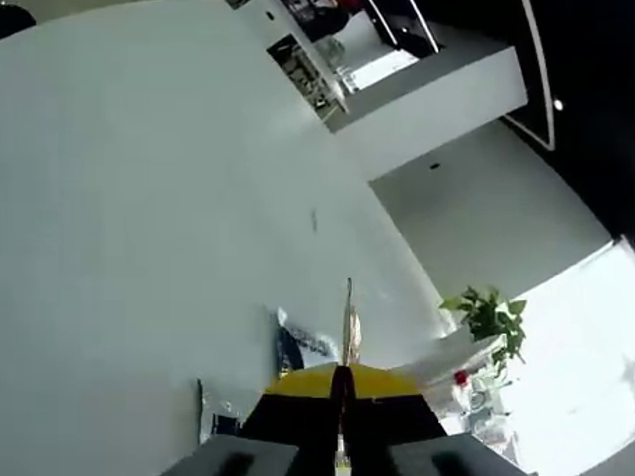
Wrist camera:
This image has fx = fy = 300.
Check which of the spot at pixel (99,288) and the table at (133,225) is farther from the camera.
the table at (133,225)

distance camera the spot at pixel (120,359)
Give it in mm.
123 mm

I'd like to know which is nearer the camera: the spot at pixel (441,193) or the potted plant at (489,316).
the potted plant at (489,316)

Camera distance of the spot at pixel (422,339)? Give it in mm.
733 mm

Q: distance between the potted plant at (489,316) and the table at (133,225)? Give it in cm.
112.2 cm

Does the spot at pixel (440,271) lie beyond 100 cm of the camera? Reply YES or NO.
YES

